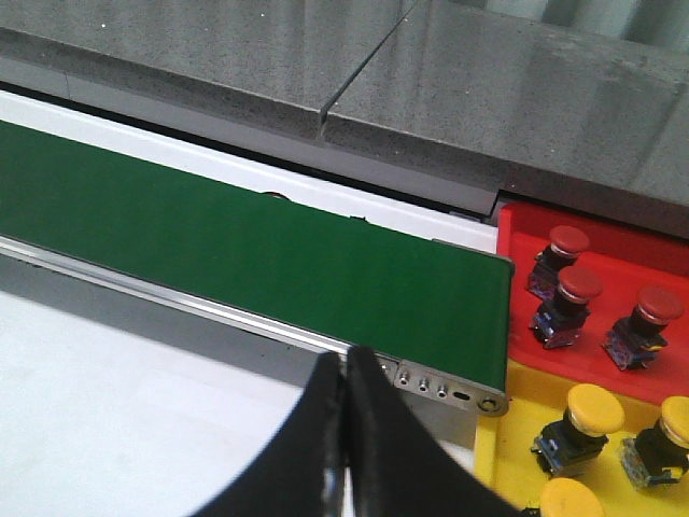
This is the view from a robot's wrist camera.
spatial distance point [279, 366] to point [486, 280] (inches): 8
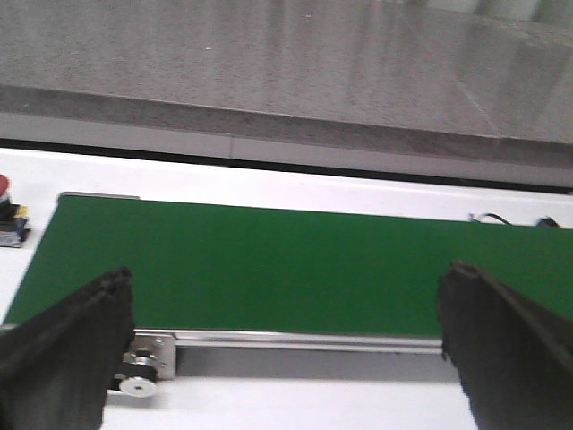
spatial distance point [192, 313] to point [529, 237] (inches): 15
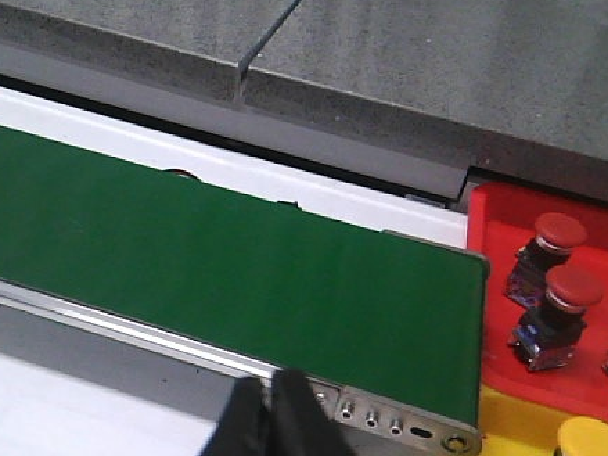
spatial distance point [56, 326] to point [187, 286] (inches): 5
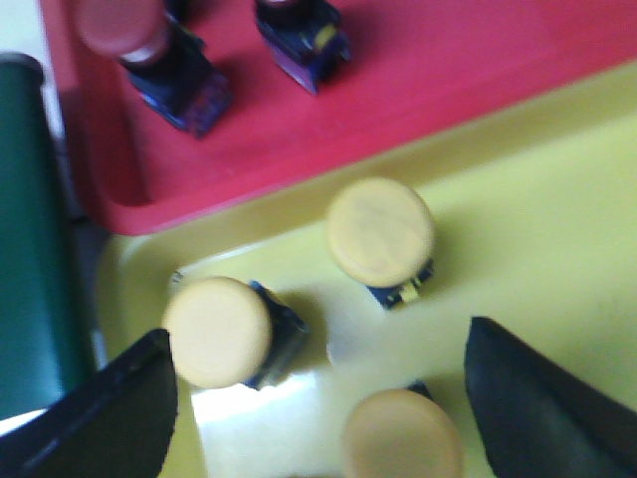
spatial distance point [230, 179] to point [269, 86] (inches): 3
